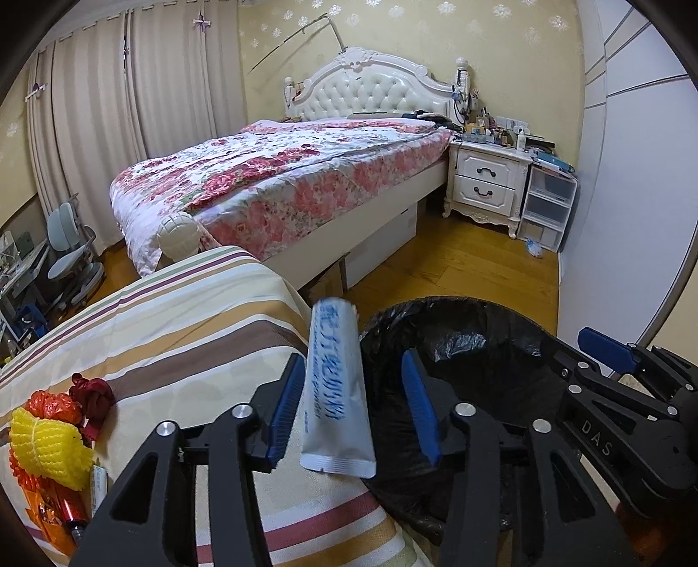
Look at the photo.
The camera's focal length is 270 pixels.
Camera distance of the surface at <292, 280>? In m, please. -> I'd say 0.820m.
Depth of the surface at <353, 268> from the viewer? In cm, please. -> That's 116.5cm.
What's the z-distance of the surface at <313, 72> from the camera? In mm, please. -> Estimated at 1976mm.
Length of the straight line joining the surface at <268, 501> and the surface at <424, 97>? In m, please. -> I'd say 2.252m.
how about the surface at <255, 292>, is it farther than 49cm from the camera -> no
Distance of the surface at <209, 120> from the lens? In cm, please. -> Somewhere near 212.8cm.
